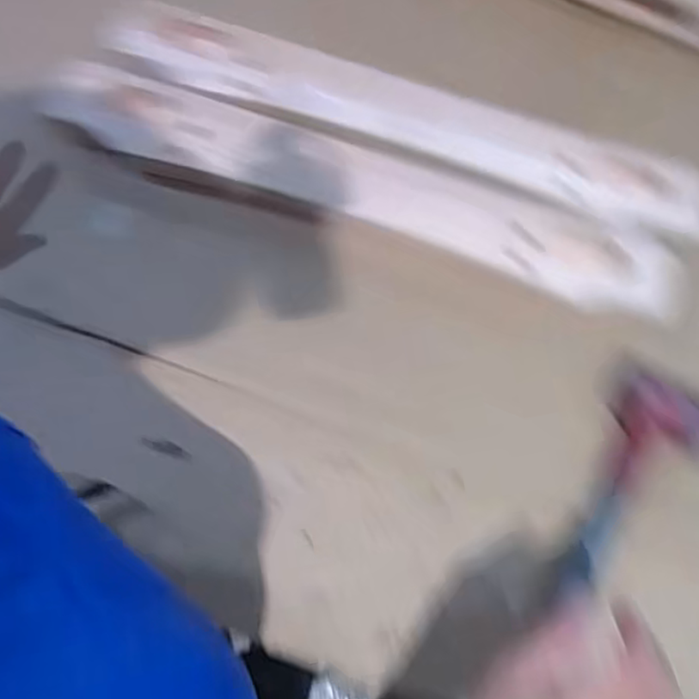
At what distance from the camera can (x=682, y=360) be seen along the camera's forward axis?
0.48 metres

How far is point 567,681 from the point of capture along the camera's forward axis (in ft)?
1.06

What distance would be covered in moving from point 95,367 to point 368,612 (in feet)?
0.85

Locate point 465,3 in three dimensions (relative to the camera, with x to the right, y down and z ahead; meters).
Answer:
(0.107, -0.319, 0.612)

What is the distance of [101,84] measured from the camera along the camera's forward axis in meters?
0.51

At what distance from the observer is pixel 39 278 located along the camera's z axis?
1.620 feet

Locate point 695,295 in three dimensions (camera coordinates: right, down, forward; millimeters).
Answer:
(262, -41, 492)

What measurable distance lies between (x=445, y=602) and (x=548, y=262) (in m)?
0.26

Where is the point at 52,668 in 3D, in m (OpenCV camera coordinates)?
(-0.091, 0.098, 0.204)

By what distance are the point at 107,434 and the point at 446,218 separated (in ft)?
0.96

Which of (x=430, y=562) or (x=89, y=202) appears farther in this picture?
(x=89, y=202)

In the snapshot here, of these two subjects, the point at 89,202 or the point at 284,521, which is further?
the point at 89,202

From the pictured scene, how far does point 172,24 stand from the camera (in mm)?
540

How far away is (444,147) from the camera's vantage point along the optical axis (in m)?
0.51

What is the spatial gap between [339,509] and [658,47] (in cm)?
48.9

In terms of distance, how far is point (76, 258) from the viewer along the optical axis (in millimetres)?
501

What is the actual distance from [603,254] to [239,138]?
0.955 feet

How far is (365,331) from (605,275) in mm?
187

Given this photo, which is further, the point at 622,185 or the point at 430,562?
the point at 622,185

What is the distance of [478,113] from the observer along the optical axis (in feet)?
1.70

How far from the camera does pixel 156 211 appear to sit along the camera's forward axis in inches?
20.19
